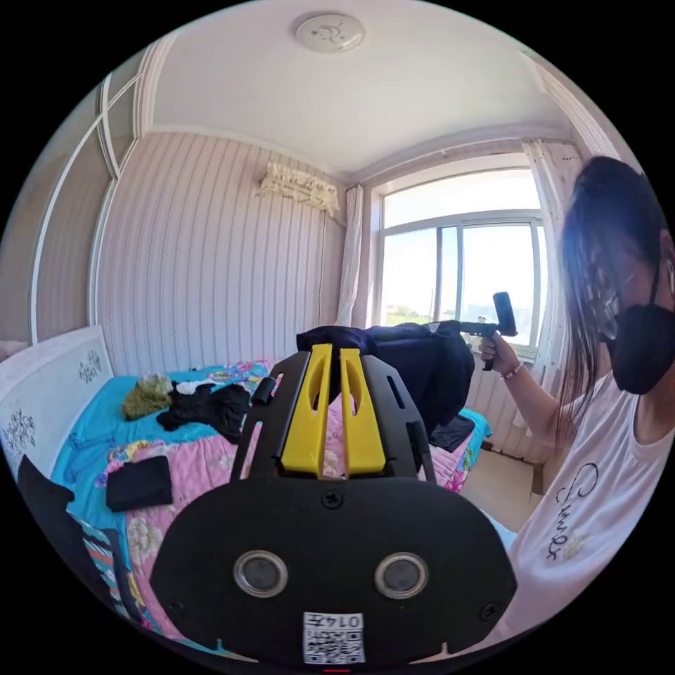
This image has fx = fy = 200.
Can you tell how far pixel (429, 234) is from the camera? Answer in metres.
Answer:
2.1 meters
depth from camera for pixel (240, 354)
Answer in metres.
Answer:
2.1 meters
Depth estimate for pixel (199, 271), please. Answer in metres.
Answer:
1.6 meters
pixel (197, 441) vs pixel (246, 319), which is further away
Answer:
pixel (246, 319)
